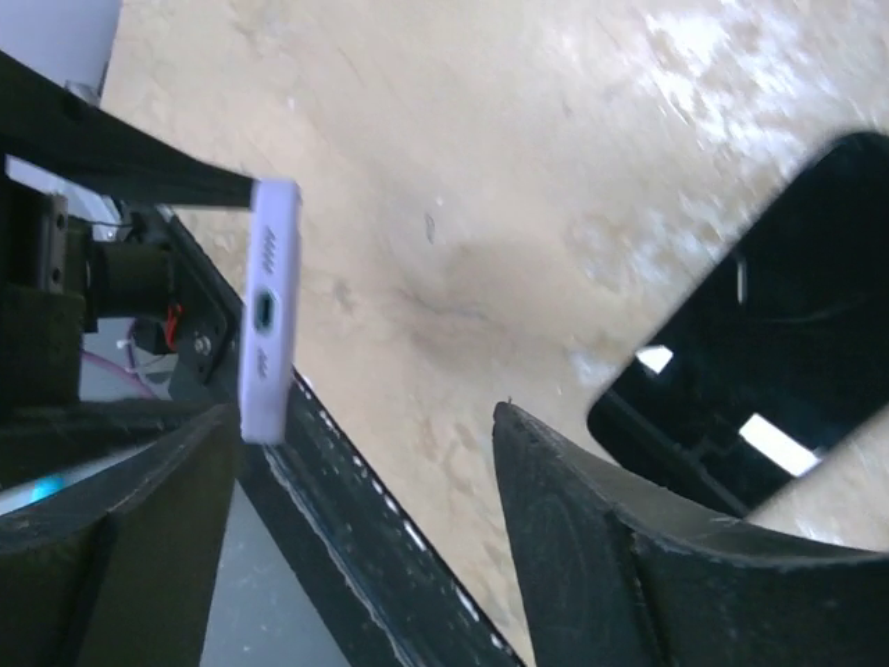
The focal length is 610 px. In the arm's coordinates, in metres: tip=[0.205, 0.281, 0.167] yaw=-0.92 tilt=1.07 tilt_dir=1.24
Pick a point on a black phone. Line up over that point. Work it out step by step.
Black phone: at (800, 339)
Where the gripper would land: (613, 405)
Error right in the image ≈ 0.066 m
Error up in the image ≈ 0.028 m
Image right, in the arm's axes = (cos(yaw), sin(yaw)) = (cos(-0.92), sin(-0.92)) = (0.606, -0.796)
Image up, in the arm's axes = (-sin(yaw), cos(yaw)) = (0.796, 0.606)
Move = error right · image right + error up · image up = 0.066 · (0.606, -0.796) + 0.028 · (0.796, 0.606) = (0.062, -0.036) m
Target = tip + move = (0.205, 0.281) + (0.062, -0.036) = (0.267, 0.245) m
Length of the move = √(0.062² + (-0.036)²) = 0.072 m
Lined up before the move (within 0.02 m)? 0.072 ≥ 0.02, so no
